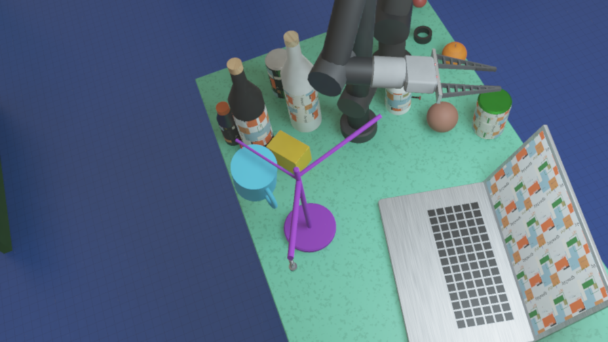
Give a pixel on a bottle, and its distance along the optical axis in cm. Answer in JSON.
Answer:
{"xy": [227, 123], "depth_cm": 142.0}

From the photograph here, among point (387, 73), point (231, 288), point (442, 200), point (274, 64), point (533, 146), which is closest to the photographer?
point (387, 73)

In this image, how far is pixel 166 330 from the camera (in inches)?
87.78

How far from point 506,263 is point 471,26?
68.78 inches

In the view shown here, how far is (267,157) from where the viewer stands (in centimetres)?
120.1

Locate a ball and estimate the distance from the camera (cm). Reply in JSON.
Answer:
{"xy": [442, 117], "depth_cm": 140.0}

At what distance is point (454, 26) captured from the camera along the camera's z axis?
2776 mm

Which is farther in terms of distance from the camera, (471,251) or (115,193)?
(115,193)

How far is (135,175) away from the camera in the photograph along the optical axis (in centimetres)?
256.9

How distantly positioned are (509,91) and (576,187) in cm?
49.5

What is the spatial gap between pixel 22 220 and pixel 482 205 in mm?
1940

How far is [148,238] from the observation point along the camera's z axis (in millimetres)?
2419

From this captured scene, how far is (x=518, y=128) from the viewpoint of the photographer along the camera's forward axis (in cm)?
248.3

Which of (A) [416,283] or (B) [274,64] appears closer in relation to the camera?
(A) [416,283]

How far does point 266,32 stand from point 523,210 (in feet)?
6.229

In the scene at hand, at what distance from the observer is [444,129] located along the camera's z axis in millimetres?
1414

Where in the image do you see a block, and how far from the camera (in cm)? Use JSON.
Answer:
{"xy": [290, 152], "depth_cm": 140.4}

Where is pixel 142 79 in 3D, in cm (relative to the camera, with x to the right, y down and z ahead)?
(-73.6, -41.7, 282.0)

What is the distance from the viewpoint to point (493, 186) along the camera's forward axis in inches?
52.45

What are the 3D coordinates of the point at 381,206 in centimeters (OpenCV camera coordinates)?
(17.0, 7.9, 136.6)
